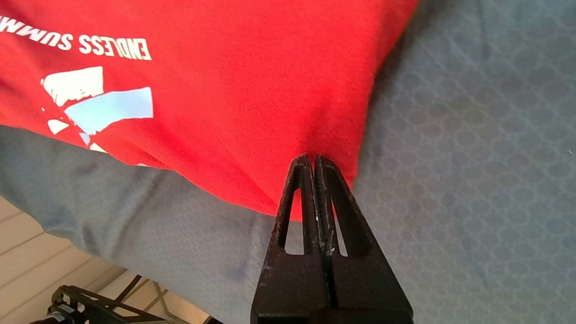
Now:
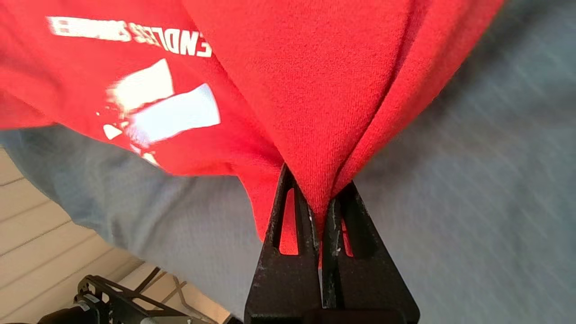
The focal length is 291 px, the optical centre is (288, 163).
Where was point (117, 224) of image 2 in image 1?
[88, 230]
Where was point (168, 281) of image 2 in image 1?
[150, 289]
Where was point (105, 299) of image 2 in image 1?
[81, 309]
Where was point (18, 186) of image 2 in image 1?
out of view
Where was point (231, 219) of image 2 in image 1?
[193, 219]
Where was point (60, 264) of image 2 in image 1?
[35, 277]
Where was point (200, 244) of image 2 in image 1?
[167, 244]
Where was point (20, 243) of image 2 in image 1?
out of view
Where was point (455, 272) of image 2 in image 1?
hidden
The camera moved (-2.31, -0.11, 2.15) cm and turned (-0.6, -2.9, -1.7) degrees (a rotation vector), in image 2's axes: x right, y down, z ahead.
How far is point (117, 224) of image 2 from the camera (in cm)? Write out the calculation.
Match in image 1: (88, 230)
Lens distortion: small
Without the rotation = (88, 230) rotated by (0.6, 2.9, 1.7) degrees = (108, 219)
Shift in x = 108 - 117 = -9 px, too small to triangulate
Depth by eye ≈ 30.9 cm
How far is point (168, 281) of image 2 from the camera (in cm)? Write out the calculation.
Match in image 1: (150, 289)
Lens distortion: small
Without the rotation = (150, 289) rotated by (0.6, 2.9, 1.7) degrees = (165, 279)
Shift in x = 165 - 168 = -3 px, too small to triangulate
Depth by eye ≈ 149.1 cm
